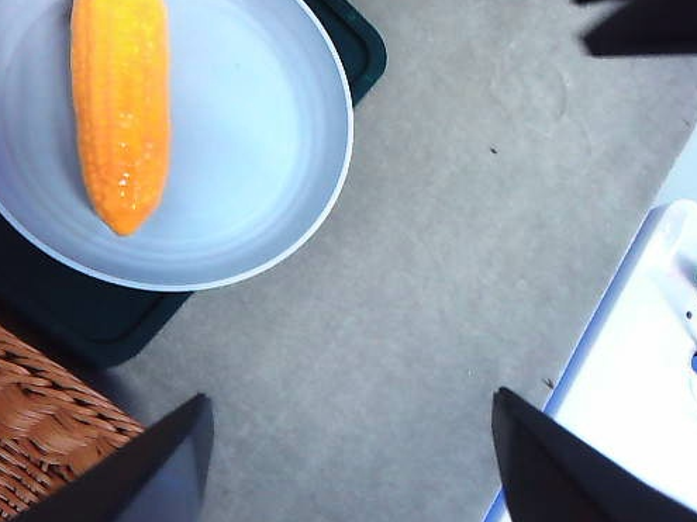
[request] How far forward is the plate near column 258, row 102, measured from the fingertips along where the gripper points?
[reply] about 28.6 cm
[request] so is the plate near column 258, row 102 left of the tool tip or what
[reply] yes
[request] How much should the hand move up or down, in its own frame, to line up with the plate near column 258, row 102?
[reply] up 2.3 cm
